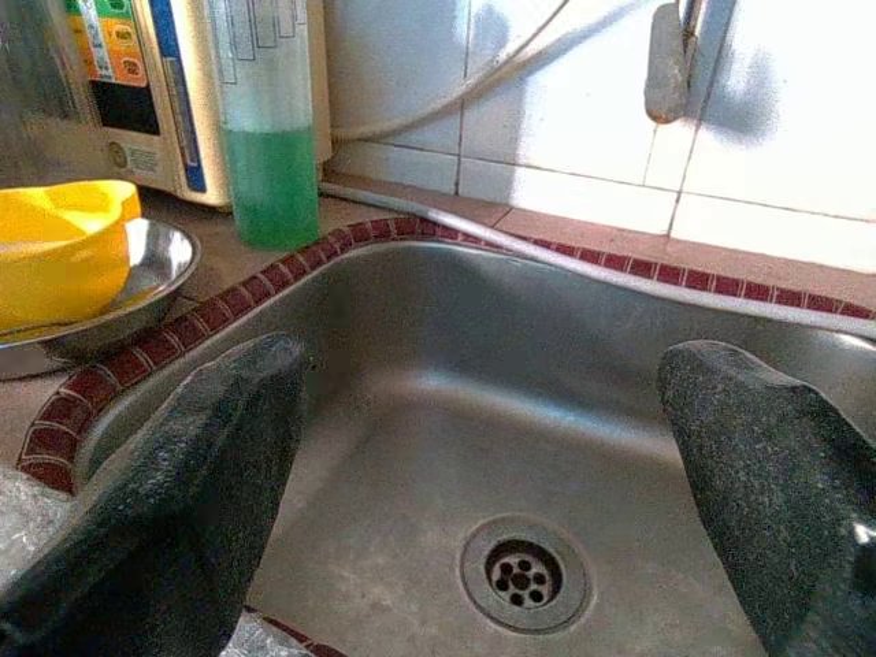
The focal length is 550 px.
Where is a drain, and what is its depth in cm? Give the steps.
Location: (524, 578)
Opposite edges: (465, 546), (585, 606)
Apparent size = √((585 − 465)² + (606 − 546)²) = 134 px
Physical size ≈ 8.2 cm
Depth = focal length × physical size / apparent size = 550 × 8.2 / 134 = 33.7 cm
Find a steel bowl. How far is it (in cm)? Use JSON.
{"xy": [166, 253], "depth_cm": 30.6}
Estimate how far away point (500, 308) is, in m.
0.436
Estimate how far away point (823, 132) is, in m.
0.375
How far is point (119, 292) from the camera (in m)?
0.279
